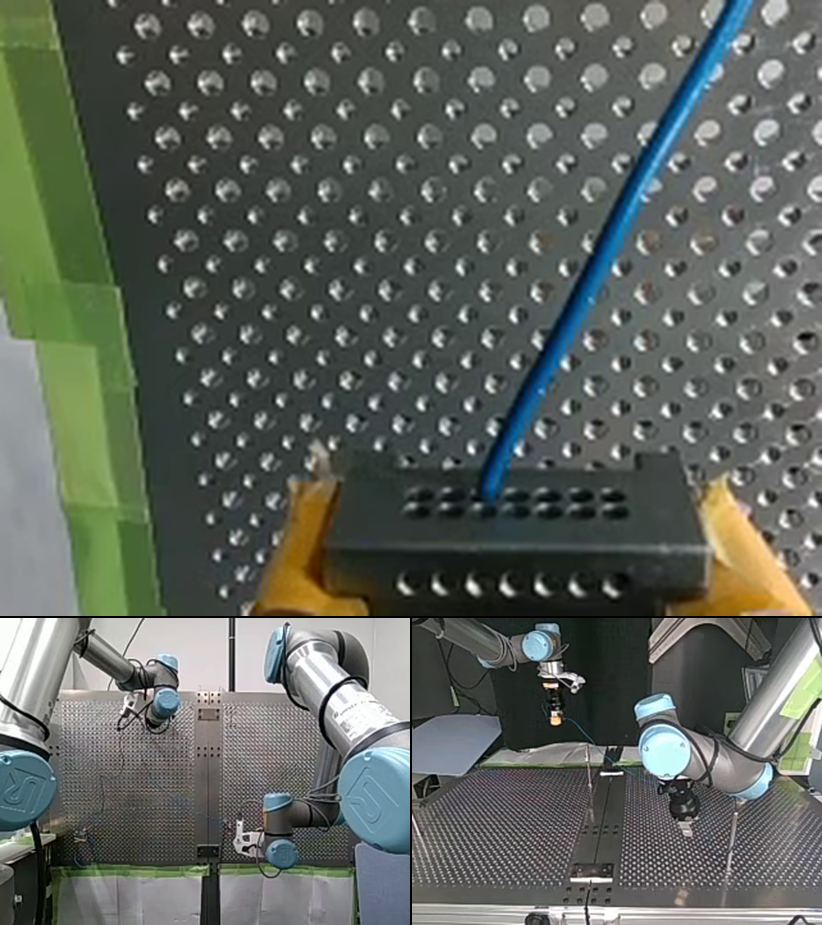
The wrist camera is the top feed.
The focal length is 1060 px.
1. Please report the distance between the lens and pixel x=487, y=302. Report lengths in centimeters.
About 41.5 centimeters.
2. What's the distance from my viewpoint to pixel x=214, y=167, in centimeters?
I'd estimate 41.5 centimeters.
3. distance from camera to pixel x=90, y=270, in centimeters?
It's 44.4 centimeters away.
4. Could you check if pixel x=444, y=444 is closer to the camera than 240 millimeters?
No
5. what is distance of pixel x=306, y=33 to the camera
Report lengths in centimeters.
It's 38.9 centimeters away.
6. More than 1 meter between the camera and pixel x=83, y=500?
No
